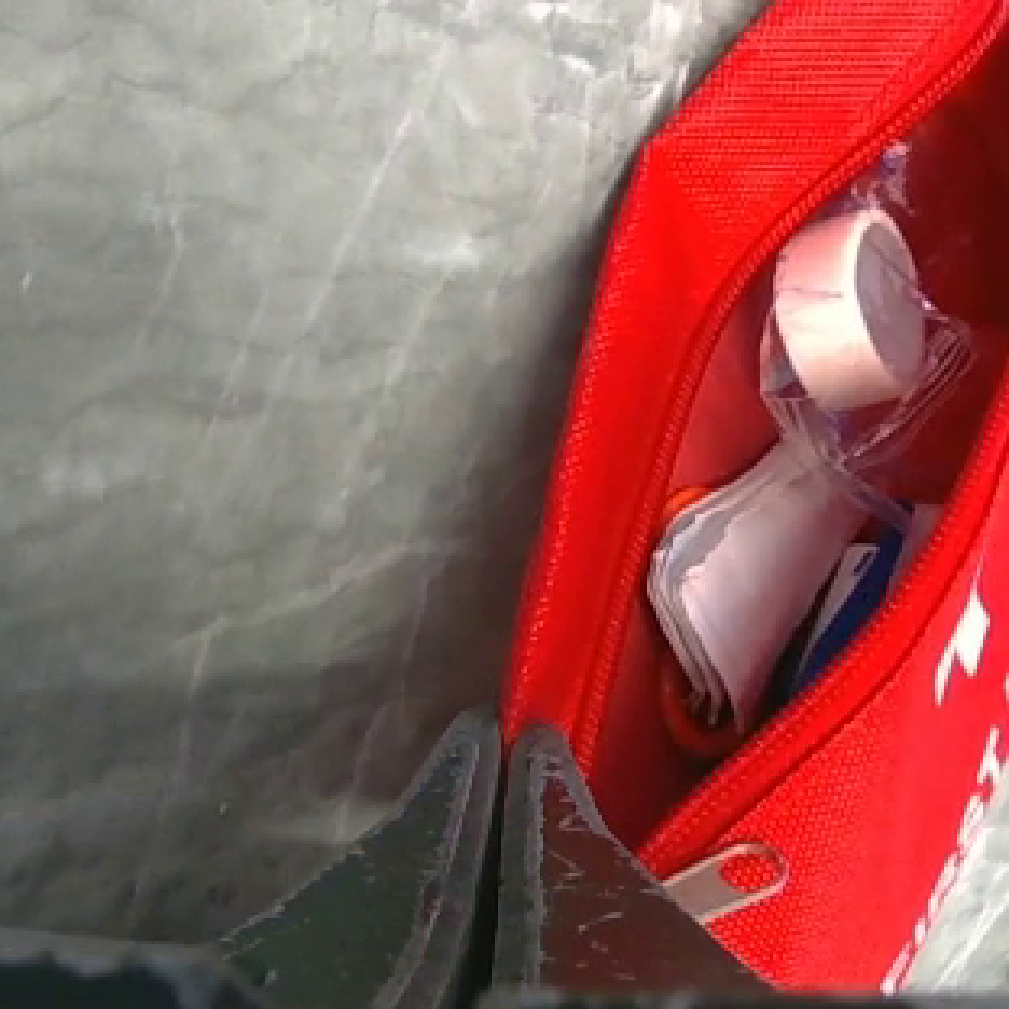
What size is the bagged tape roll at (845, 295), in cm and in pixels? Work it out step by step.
Real span: about 3.0 cm
Edges: (827, 217), (870, 403)
Span in pixels = sqrt((870 - 827)^2 + (403 - 217)^2) = 191 px
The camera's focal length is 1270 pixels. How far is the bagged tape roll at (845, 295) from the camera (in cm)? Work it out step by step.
Distance = focal length * real span / span in pixels = 1270 * 3.0 / 191 = 19.9 cm
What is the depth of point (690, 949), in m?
0.082
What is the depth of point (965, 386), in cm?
21.1
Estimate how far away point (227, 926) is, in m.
0.174
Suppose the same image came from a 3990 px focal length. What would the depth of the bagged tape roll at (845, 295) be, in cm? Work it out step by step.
Distance = focal length * real span / span in pixels = 3990 * 3.0 / 191 = 62.7 cm
